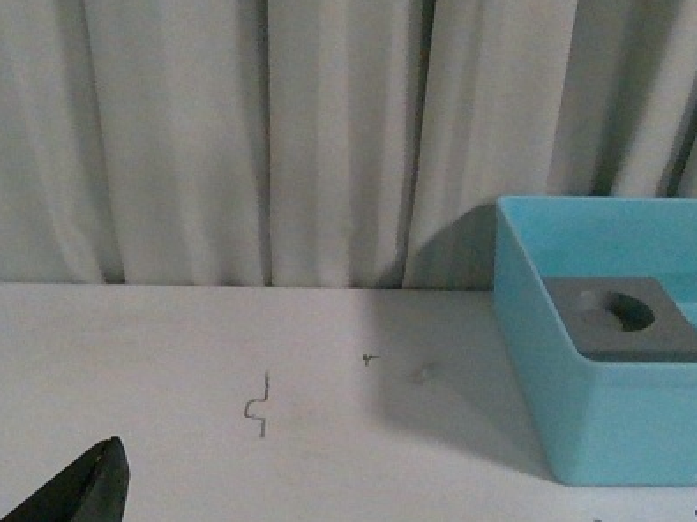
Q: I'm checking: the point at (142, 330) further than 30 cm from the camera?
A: Yes
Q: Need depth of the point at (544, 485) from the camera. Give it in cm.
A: 44.4
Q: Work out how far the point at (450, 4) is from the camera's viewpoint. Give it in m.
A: 0.510
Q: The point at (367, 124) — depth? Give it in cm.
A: 56.2
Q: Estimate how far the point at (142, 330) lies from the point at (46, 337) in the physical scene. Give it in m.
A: 0.077
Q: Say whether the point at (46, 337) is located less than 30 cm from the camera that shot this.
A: No
